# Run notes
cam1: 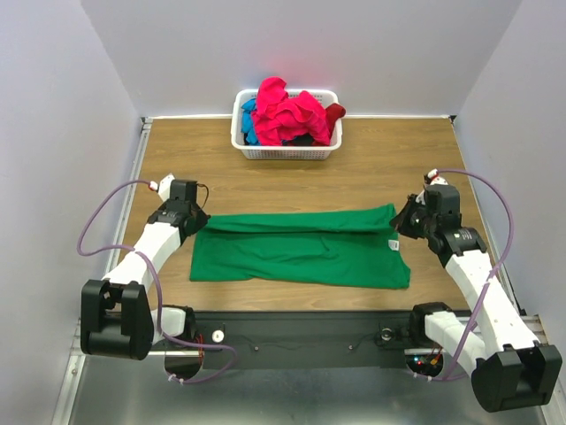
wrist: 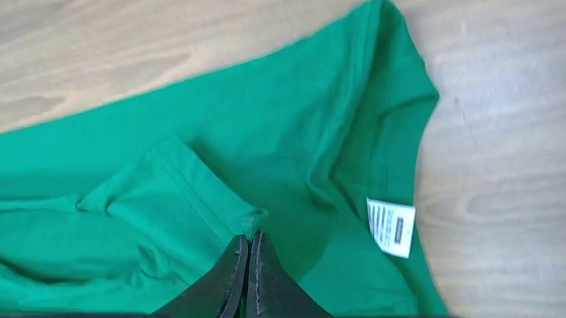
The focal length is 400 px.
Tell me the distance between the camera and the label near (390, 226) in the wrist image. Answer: around 0.246 metres
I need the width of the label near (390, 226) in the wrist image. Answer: around 0.026 metres
